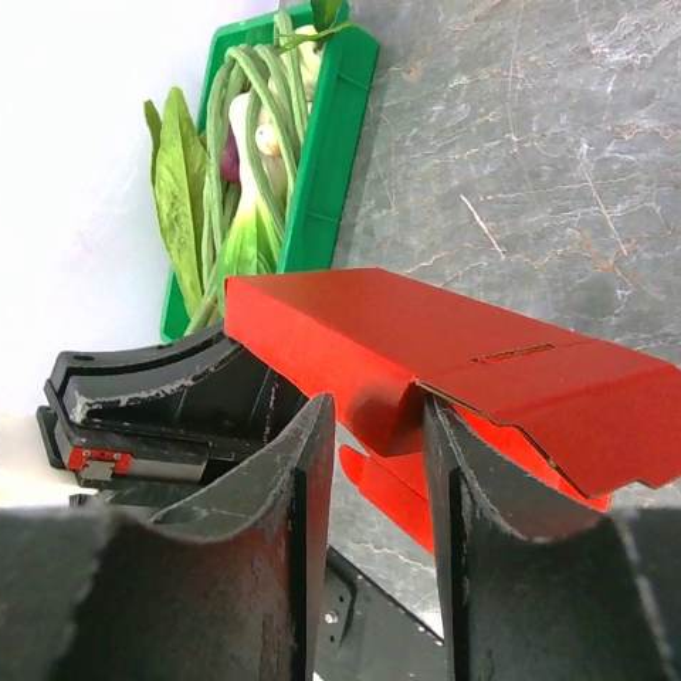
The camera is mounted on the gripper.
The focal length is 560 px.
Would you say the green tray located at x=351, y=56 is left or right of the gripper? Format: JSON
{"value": "left"}
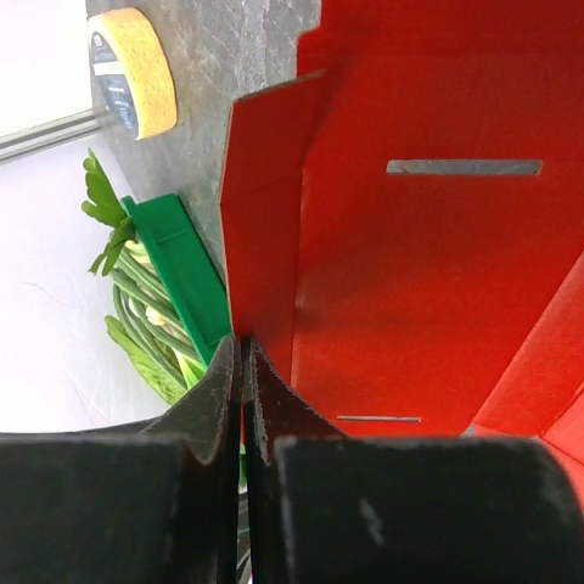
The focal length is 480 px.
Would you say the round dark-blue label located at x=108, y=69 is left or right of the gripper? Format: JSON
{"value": "left"}
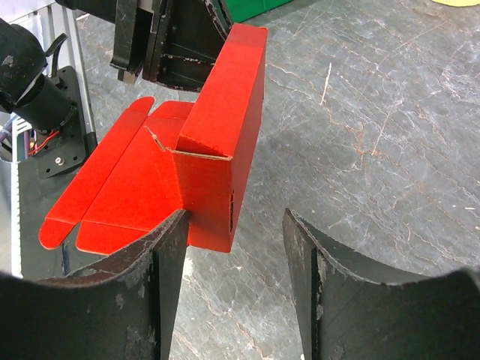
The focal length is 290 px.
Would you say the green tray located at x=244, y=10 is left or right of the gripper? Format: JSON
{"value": "right"}
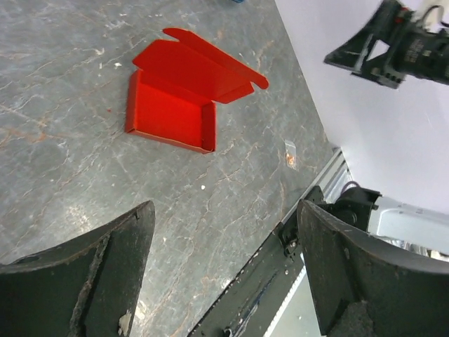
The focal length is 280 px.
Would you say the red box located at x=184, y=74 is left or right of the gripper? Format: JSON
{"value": "left"}
